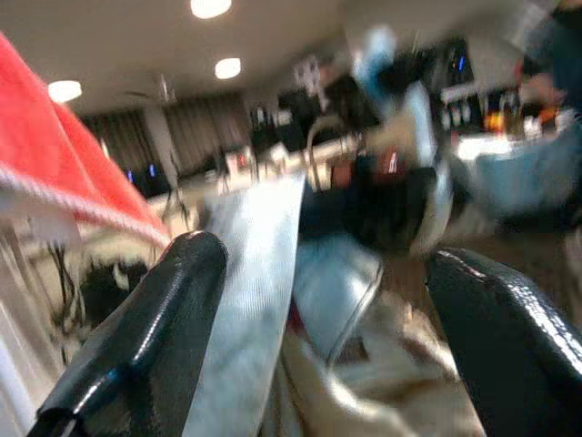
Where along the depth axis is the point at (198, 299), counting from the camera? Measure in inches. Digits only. 3.0
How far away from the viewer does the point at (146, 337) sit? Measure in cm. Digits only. 6.0
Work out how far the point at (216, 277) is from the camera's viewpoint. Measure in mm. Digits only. 93
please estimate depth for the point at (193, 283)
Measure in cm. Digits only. 7.5
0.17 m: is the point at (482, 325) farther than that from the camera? No.
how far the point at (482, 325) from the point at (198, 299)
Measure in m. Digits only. 0.059
